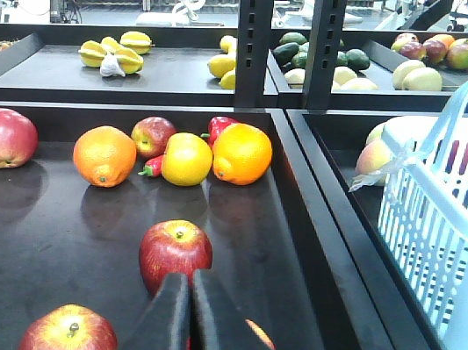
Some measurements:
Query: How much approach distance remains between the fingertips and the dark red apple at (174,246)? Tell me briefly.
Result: 27.3cm along the approach axis.
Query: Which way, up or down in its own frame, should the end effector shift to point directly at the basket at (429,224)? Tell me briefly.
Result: It's down in the gripper's frame.
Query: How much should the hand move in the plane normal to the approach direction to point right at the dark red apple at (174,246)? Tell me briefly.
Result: Move 0.9cm left and 13.2cm down.
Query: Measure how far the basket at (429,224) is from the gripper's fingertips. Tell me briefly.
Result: Roughly 37.5cm.
